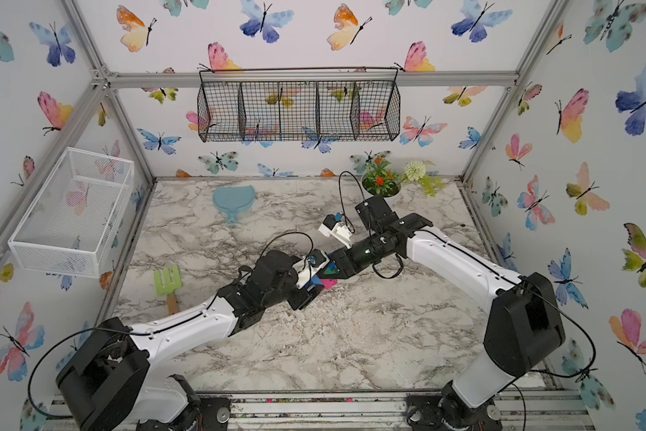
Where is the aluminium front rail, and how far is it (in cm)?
(321, 416), 76.2 cm
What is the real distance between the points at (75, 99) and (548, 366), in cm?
142.3
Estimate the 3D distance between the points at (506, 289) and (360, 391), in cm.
48.6
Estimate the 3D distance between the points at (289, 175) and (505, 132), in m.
0.731
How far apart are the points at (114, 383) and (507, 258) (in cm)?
110.4
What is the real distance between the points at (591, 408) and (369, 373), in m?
0.492
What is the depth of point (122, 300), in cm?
93.6
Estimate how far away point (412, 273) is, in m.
0.991
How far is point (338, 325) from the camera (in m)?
0.890
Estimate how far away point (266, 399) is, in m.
0.787
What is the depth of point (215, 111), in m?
1.008
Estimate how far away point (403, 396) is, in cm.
78.7
